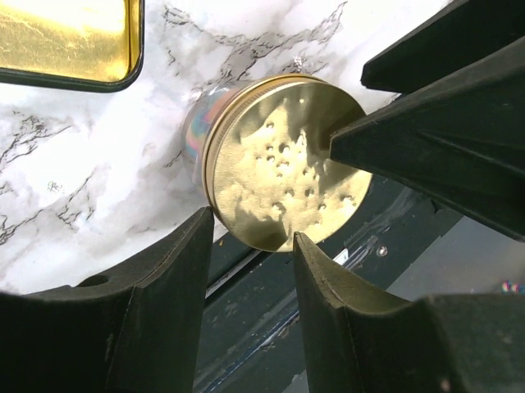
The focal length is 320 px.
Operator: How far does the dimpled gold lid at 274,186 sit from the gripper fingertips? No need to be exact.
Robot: 3 centimeters
